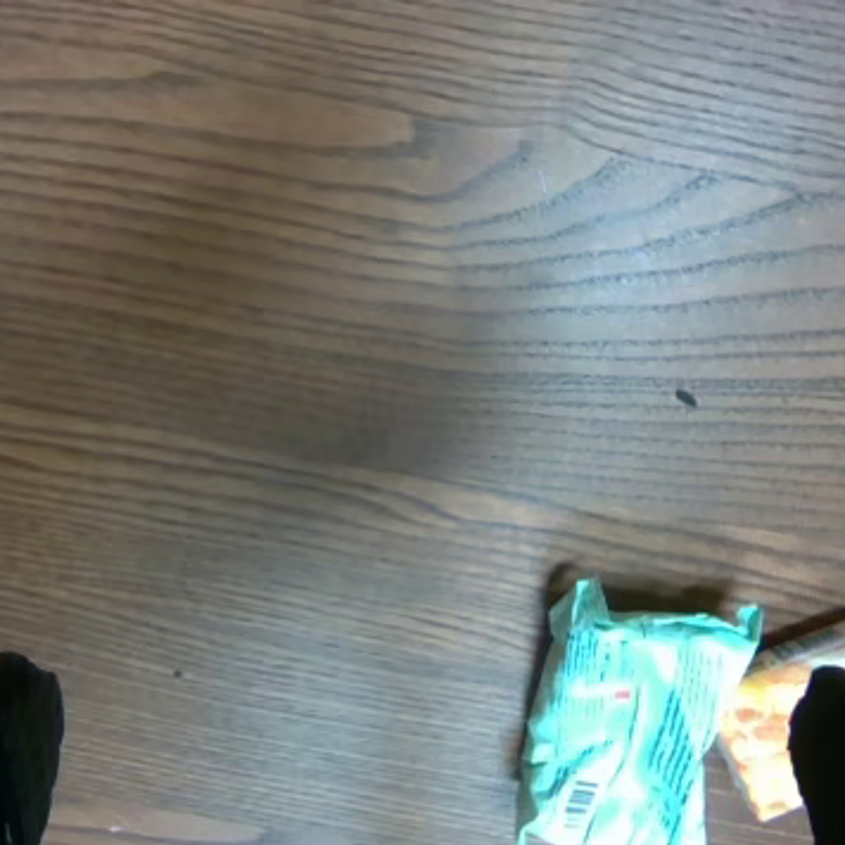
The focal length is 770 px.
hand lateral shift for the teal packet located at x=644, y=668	Right: 7.9 cm
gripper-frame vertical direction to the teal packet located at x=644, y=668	Down
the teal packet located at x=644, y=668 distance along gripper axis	13.4 cm
